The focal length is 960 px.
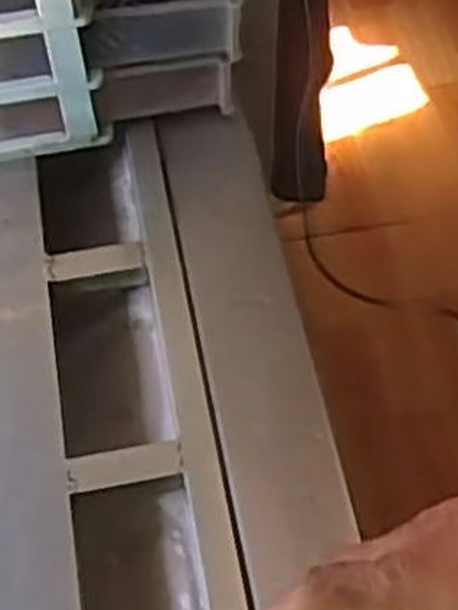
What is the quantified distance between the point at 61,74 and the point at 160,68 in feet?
0.264

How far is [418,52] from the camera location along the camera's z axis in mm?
1778

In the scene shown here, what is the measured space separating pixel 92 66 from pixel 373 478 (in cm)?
84.2

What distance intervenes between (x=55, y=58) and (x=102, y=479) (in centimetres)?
32.8

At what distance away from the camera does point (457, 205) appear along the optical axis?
63.20 inches

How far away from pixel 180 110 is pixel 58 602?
419 mm

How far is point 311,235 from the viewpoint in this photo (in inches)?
61.45

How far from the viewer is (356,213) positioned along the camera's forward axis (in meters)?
1.578

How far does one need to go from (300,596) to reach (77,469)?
11.62 inches

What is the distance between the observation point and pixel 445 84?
1.747 meters

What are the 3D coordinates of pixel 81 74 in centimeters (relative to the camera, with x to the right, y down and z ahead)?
(-11.7, -18.3, 75.6)

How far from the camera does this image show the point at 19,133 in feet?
2.597

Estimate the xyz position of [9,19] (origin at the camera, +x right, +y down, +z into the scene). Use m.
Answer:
(-0.164, -0.214, 0.711)

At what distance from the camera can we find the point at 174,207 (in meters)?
0.776

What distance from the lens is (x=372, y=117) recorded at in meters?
1.698

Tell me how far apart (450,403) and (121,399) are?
0.816 metres

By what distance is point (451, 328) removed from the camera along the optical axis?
145.1 cm

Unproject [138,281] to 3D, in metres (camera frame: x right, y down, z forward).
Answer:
(-0.070, -0.019, 0.744)
